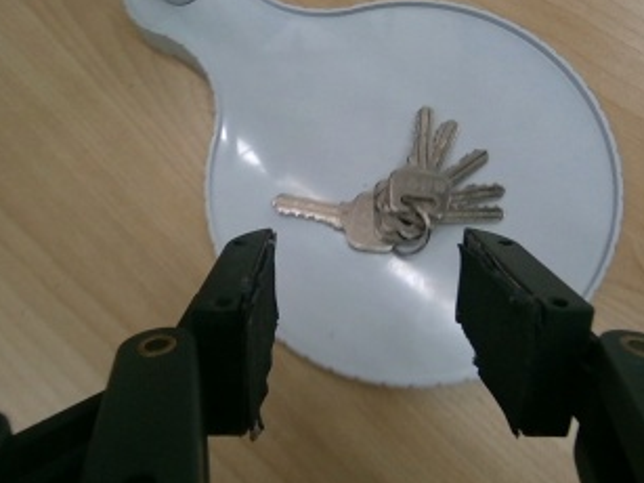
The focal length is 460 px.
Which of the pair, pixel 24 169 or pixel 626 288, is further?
pixel 24 169

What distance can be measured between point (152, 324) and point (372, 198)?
0.351 ft

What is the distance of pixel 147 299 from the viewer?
0.650ft

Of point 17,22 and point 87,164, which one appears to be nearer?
point 87,164

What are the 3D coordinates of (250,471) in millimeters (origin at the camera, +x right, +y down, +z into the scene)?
(-28, 89, 178)

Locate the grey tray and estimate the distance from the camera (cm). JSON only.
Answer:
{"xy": [533, 122], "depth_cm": 18.8}

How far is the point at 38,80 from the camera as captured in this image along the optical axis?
0.23 m

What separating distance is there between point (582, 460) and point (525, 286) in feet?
0.09

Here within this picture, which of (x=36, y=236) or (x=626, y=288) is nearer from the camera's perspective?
(x=626, y=288)

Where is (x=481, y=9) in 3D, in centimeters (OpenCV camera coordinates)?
(7.7, -11.2, 21.6)

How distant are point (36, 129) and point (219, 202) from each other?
0.361 ft

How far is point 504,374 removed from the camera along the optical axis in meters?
0.08

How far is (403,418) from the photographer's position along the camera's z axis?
17.7 cm

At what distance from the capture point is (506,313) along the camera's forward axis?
8.0 cm

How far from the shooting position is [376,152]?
0.19 m

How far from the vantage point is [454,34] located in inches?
7.95

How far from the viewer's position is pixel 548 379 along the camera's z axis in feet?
0.24

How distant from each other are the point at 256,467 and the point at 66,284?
0.377 ft
